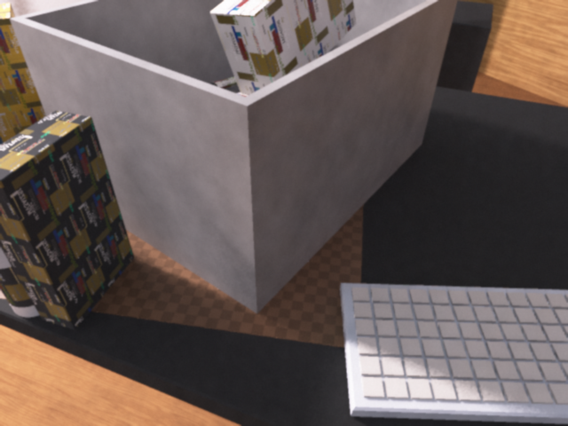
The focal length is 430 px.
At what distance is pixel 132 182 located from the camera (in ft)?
1.442

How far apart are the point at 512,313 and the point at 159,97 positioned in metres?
0.368

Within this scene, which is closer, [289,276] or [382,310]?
[382,310]

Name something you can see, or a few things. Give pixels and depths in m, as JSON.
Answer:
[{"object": "box", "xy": [61, 217], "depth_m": 0.359}]

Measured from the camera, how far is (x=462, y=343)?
0.384m

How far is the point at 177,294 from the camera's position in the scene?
441mm

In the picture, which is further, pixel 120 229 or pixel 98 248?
pixel 120 229

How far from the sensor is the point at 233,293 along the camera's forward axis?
0.431 m

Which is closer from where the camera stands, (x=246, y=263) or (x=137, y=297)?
(x=246, y=263)

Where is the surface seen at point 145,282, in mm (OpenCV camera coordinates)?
(-145, 73, 452)

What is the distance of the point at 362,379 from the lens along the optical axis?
0.354 m

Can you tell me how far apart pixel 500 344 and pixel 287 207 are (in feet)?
0.731

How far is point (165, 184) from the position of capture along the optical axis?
400 millimetres

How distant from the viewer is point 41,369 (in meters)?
1.244

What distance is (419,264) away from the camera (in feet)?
1.565

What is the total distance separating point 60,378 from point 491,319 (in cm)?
122.0

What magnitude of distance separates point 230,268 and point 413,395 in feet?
0.625

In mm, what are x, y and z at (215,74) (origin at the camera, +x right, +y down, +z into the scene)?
(-105, -211, 659)
